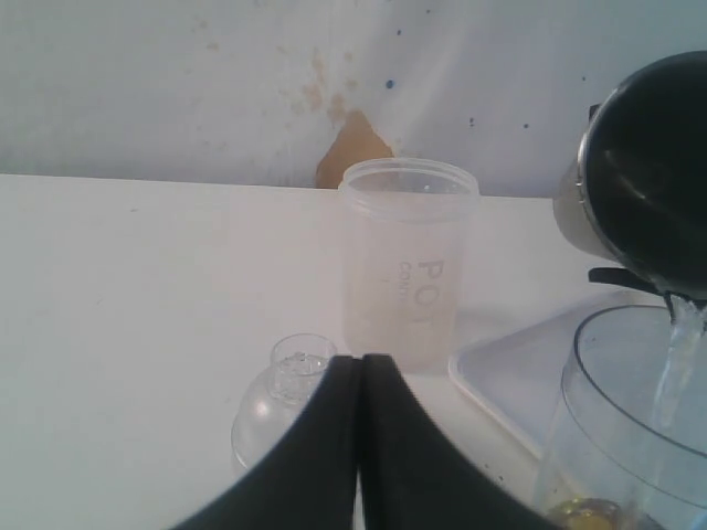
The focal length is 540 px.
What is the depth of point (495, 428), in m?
0.363
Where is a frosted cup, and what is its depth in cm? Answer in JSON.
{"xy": [409, 209], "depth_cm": 34.8}
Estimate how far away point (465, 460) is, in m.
0.077
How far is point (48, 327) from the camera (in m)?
0.430
